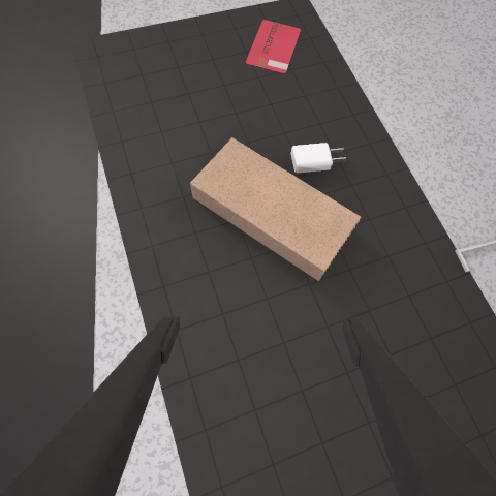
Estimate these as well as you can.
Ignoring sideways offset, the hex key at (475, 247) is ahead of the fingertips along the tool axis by 10 in.
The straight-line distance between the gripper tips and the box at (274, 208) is 10 in.
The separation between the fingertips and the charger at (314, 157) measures 12 in.
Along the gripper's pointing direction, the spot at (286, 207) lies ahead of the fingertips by 10 in.
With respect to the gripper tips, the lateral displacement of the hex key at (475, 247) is 9 in to the right.
